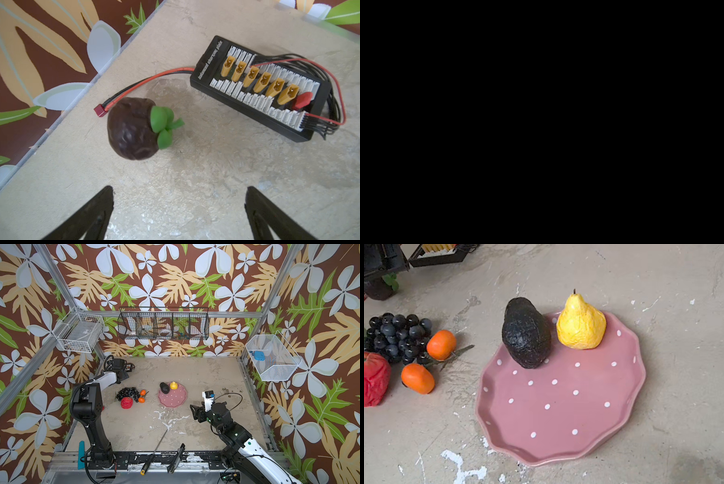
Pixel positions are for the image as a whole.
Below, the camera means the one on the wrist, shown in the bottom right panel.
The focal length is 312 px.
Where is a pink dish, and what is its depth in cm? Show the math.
Location: (562, 413)
Endpoints: (477, 420), (645, 367)
Span in pixels = √((645 − 477)² + (420 − 367)²) = 176 px
Physical span ≈ 19.0 cm
Distance = focal length × physical span ÷ span in pixels = 312 × 19.0 ÷ 176 = 33.7 cm
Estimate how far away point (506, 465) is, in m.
0.34
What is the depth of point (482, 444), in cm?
36.2
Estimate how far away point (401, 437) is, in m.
0.41
